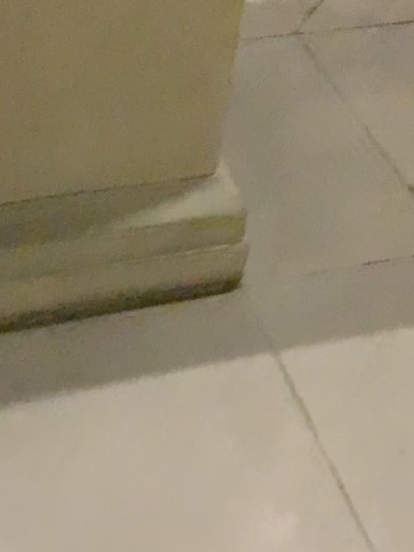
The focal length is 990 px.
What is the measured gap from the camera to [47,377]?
174 centimetres

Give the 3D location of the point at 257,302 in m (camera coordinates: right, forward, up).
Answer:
(0.10, 1.92, -0.05)

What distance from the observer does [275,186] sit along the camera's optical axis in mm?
2164

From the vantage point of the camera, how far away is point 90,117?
5.25ft

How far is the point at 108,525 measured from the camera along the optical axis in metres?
1.55

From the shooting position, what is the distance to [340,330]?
1.90 metres

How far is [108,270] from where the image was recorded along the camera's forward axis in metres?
1.80

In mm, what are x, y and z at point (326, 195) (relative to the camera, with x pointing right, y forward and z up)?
(260, 2161, 175)

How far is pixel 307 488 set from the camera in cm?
165

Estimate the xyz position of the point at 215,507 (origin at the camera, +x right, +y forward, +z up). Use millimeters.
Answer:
(12, 1598, -366)

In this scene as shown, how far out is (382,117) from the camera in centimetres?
240

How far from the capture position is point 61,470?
1.61 metres
